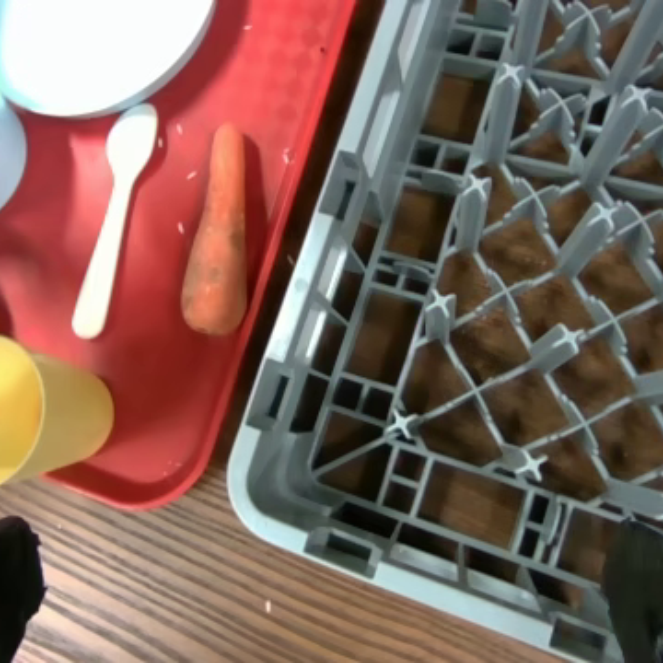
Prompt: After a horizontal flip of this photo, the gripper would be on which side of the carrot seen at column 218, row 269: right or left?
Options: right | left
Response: left

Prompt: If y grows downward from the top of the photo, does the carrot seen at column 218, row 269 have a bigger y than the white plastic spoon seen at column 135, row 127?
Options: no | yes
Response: yes

